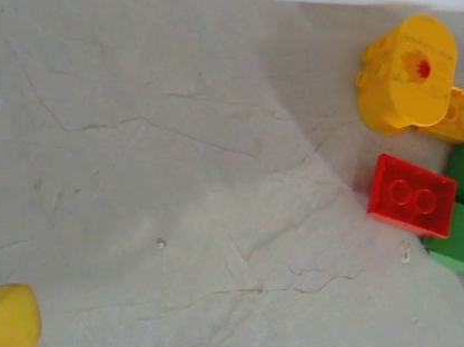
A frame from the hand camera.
[request] In a left-to-right mirrored copy of this picture, which half holds the red two-stud brick at pixel (x=411, y=197): left or right?
[reply] Left
[request] Cropping away the lower part of the picture bit by bit, which of the red two-stud brick at pixel (x=411, y=197) or the rounded yellow block at pixel (x=404, y=82) is the last to remain?
[reply] The rounded yellow block
